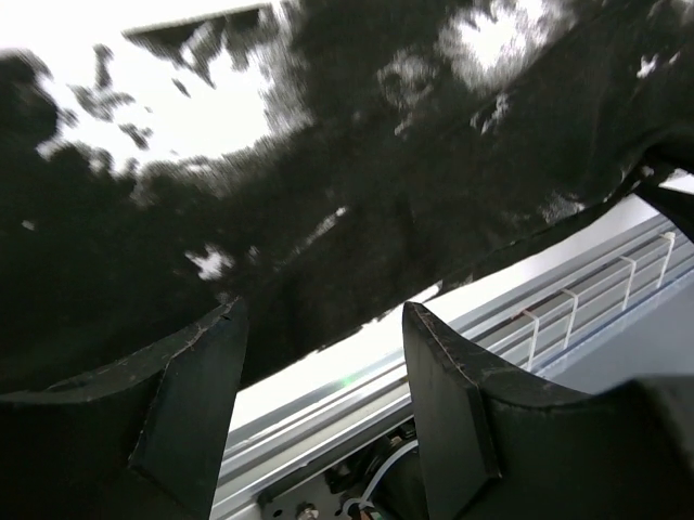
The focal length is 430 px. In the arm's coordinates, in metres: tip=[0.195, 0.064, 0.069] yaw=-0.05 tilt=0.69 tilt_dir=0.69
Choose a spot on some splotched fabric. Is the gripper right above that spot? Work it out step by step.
Splotched fabric: pixel (321, 161)
Going straight down, the gripper lands at: (271, 262)
Offset right in the image ≈ 0.025 m
Offset up in the image ≈ 0.040 m
Image right, in the arm's axes = (cos(yaw), sin(yaw)) = (cos(-0.05), sin(-0.05)) = (0.999, -0.050)
Image up, in the arm's axes = (-sin(yaw), cos(yaw)) = (0.050, 0.999)
Move = offset right · image right + offset up · image up = 0.025 · (0.999, -0.050) + 0.040 · (0.050, 0.999) = (0.027, 0.039) m
Goal = tip + move = (0.195, 0.064) + (0.027, 0.039) = (0.222, 0.103) m
Distance to move = √(0.027² + 0.039²) = 0.047 m
Lined up (within 0.02 m)? 0.047 ≥ 0.02, so no
